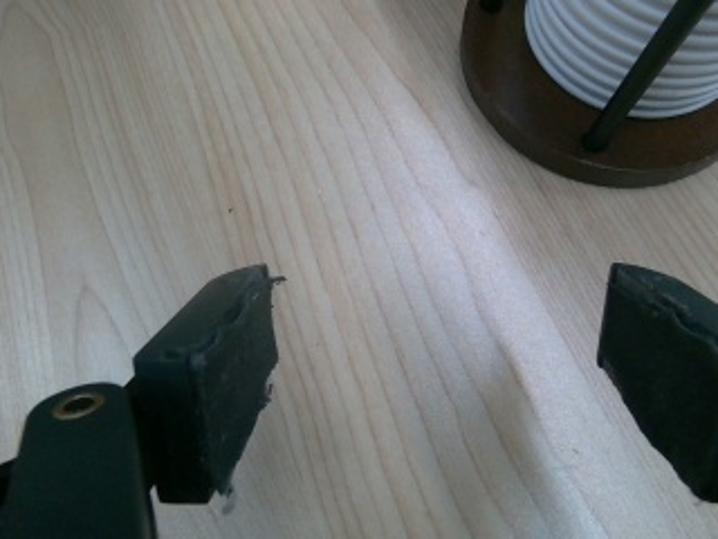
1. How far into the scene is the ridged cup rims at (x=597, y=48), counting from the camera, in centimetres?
13.5 cm
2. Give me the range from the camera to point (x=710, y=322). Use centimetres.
6.9 cm
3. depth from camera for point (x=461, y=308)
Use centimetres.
14.8 cm
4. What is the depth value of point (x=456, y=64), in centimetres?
17.7 cm
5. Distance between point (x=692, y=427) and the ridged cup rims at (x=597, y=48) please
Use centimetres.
11.2 cm
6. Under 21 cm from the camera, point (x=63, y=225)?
yes
